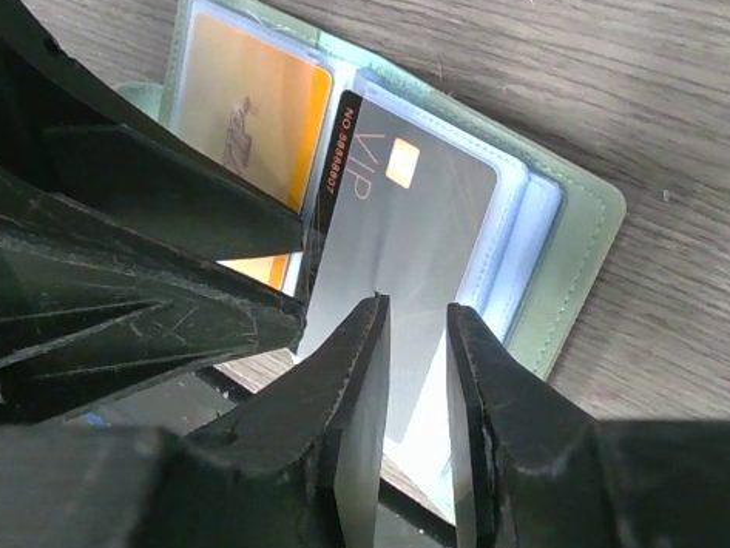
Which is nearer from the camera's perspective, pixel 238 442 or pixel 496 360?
pixel 238 442

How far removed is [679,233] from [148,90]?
180mm

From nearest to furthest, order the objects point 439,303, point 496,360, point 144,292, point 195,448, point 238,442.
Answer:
point 195,448 < point 238,442 < point 496,360 < point 144,292 < point 439,303

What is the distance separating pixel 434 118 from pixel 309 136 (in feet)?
0.132

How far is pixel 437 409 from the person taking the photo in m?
0.200

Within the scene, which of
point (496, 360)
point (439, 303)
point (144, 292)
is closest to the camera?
point (496, 360)

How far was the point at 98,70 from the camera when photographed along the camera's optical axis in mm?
256

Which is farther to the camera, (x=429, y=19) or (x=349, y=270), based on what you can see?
(x=349, y=270)

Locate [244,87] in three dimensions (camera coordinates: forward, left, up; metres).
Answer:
(0.205, 0.036, 0.057)

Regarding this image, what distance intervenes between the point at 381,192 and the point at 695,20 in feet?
0.290

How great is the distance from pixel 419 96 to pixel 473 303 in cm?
5.7

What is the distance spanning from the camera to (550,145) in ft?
0.527

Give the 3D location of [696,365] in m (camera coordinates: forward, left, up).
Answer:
(0.154, -0.080, -0.022)

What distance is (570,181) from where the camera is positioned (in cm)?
16.0

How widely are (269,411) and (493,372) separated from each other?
3.4 centimetres

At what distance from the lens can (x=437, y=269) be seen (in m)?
0.181

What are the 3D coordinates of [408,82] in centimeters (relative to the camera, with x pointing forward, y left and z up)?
(17.8, -1.2, 5.2)

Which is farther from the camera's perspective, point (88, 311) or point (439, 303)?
point (439, 303)

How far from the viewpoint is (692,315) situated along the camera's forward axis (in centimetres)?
15.2

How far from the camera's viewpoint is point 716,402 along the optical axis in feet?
0.506

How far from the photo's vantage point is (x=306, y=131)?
194 millimetres

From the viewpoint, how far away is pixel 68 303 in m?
0.159

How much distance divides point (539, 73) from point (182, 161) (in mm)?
96
